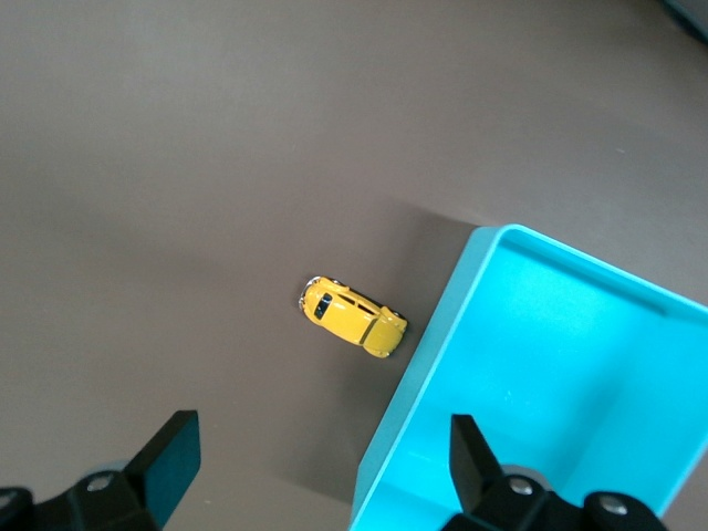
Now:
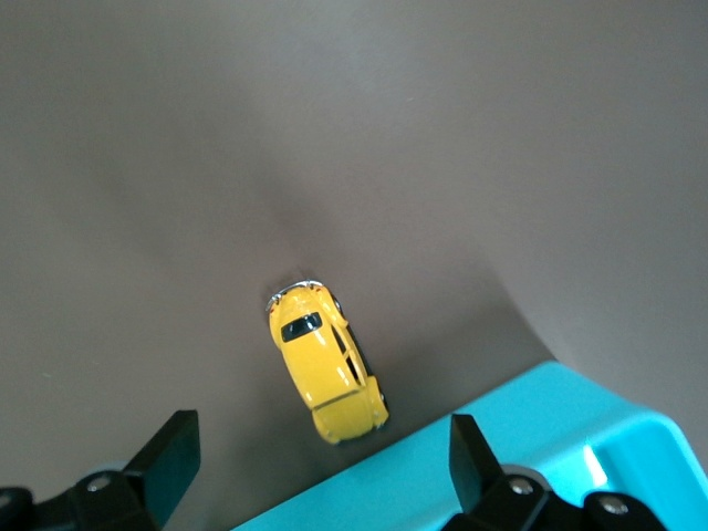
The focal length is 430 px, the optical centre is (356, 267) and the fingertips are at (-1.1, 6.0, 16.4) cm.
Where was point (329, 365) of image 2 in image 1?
[351, 315]
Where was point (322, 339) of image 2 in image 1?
[339, 305]
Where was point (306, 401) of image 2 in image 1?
[356, 343]
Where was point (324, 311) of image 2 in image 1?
[330, 289]
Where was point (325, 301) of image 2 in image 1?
[327, 284]
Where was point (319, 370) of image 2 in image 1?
[349, 322]
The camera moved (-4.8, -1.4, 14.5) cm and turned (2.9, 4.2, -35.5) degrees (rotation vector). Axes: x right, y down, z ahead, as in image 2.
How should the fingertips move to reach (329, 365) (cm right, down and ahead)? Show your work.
Same point in image 1: (351, 315)
Lens distortion: small
Without the rotation = (351, 315) rotated by (-2.9, -4.2, 35.5) degrees = (287, 315)
Parallax in y = 315 − 365 = -50 px
Pixels from centre = 315 − 267 = 48 px
Depth = (focal length × move down − pixels from centre × move ahead) ÷ parallax = (430 × (-1.4) − 48 × 14.5) ÷ (-50) = (-602 − 696) ÷ (-50) = -1298 ÷ (-50) = 26.0 cm
Right of the camera = (x − centre x) × depth ÷ focal length = (329 − 356) × 26.0 ÷ 430 = -1.6 cm
Down from the camera = (y − centre y) × depth ÷ focal length = (365 − 267) × 26.0 ÷ 430 = 5.9 cm
Offset = (right, down, depth) − fingertips = (-1.6, 5.9, 26.0) − (-1.1, 6.0, 16.4) = (-0.5, -0.1, 9.6) cm
Between the fingers? no
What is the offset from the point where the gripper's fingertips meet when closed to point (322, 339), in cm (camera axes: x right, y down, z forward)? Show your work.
Same point in image 1: (339, 305)
Lens distortion: small
Without the rotation = (339, 305) rotated by (-2.9, -4.2, 35.5) degrees = (283, 299)
Parallax in y = 299 − 339 = -40 px
Pixels from centre = 299 − 267 = 32 px
Depth = (focal length × move down − pixels from centre × move ahead) ÷ parallax = (430 × (-1.4) − 32 × 14.5) ÷ (-40) = (-602 − 464) ÷ (-40) = -1066 ÷ (-40) = 26.6 cm
Right of the camera = (x − centre x) × depth ÷ focal length = (322 − 356) × 26.6 ÷ 430 = -2.1 cm
Down from the camera = (y − centre y) × depth ÷ focal length = (339 − 267) × 26.6 ÷ 430 = 4.5 cm
Offset = (right, down, depth) − fingertips = (-2.1, 4.5, 26.6) − (-1.1, 6.0, 16.4) = (-1.0, -1.5, 10.2) cm
Between the fingers? no
